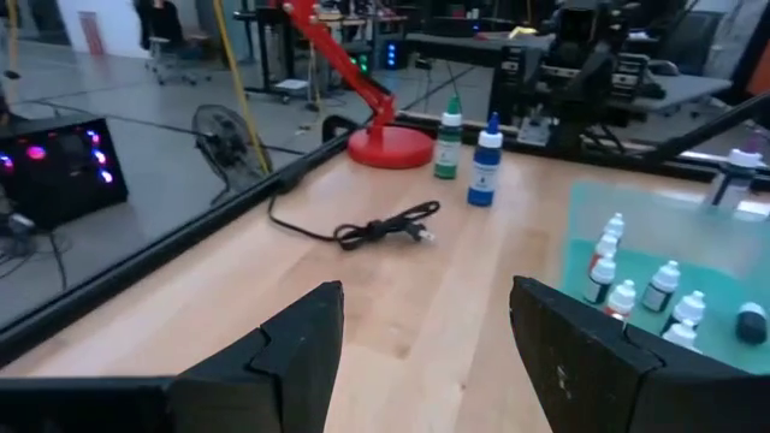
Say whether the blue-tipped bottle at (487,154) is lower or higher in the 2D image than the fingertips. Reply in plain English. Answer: The blue-tipped bottle at (487,154) is higher in the 2D image.
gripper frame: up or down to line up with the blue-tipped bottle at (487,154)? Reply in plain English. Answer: To aim directly at the blue-tipped bottle at (487,154), the end effector must shift, in its own frame, down.
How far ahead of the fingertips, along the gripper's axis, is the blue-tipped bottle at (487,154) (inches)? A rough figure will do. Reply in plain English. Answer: Projected onto the approach axis, the distance from the fingertips to the blue-tipped bottle at (487,154) comes to 16 in.
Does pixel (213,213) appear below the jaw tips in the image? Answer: No.
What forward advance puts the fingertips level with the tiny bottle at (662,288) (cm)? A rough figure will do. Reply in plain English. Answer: Measured along the approach axis, the fingertips are short of the tiny bottle at (662,288) by 21 cm.
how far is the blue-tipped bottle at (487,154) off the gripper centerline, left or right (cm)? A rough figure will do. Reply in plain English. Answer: In the left-right direction, the blue-tipped bottle at (487,154) is displaced from the claw by 12 cm right.
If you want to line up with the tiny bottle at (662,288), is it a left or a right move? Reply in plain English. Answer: To center on the tiny bottle at (662,288), the arm must translate right.
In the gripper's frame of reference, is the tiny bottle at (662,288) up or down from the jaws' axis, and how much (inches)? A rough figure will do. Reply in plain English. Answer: The TCP, moving up or down in the gripper frame to center on the tiny bottle at (662,288), needs to go 5 in down.
